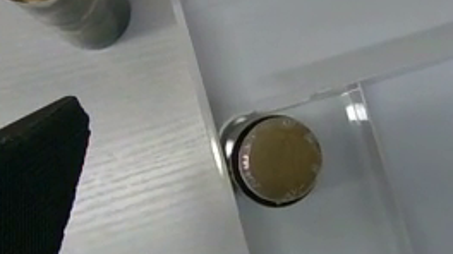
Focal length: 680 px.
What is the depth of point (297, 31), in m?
0.392
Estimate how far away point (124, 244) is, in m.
0.363
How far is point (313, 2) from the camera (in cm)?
39.6
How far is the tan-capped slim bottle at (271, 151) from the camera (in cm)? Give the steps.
True span ~ 3.0 cm
Opposite edges: (271, 115), (271, 206)
Span in the image = 206 - 115 = 91 px
Distance from the camera = focal length * true span / span in the image = 680 * 3.0 / 91 = 22.4 cm
